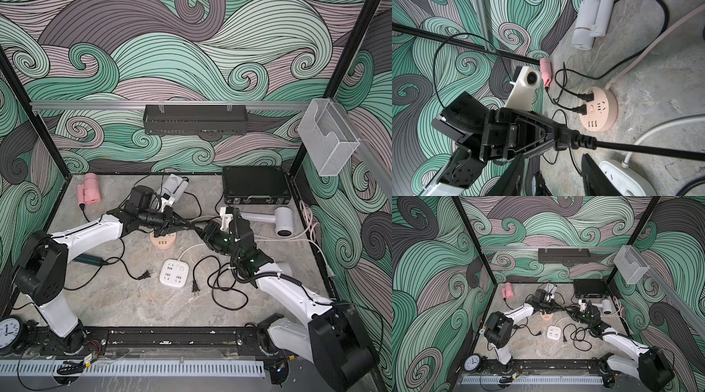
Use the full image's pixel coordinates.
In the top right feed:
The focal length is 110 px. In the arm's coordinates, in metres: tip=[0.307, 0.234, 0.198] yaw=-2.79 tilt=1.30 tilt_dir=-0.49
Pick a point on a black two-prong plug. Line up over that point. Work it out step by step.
Black two-prong plug: at (562, 137)
Spot straight below the gripper: (671, 151)
Gap right in the image ≈ -0.010 m
Gap up in the image ≈ 0.017 m
Image right, in the arm's axes = (cos(yaw), sin(yaw)) = (cos(-2.79), sin(-2.79)) = (-0.939, -0.344)
Image up, in the arm's axes = (-sin(yaw), cos(yaw)) = (0.344, -0.939)
Move = gap right × image right + gap up × image up = -0.010 × (-0.939, -0.344) + 0.017 × (0.344, -0.939) = (0.015, -0.013) m
New position = tip + move = (0.307, 0.234) + (0.015, -0.013) = (0.322, 0.221) m
Distance to move = √(0.015² + (-0.013)²) = 0.01985 m
Lined up to begin with (within 0.02 m)? 0.01985 < 0.02, so yes
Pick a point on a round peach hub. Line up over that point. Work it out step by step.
Round peach hub: at (598, 108)
Spot straight below the gripper: (671, 151)
Gap right in the image ≈ -0.097 m
Gap up in the image ≈ 0.081 m
Image right, in the arm's axes = (cos(yaw), sin(yaw)) = (cos(-2.79), sin(-2.79)) = (-0.939, -0.344)
Image up, in the arm's axes = (-sin(yaw), cos(yaw)) = (0.344, -0.939)
Move = gap right × image right + gap up × image up = -0.097 × (-0.939, -0.344) + 0.081 × (0.344, -0.939) = (0.119, -0.043) m
New position = tip + move = (0.307, 0.234) + (0.119, -0.043) = (0.426, 0.191) m
Distance to move = √(0.119² + (-0.043)²) = 0.127 m
Lined up to begin with (within 0.02 m)? 0.127 ≥ 0.02, so no
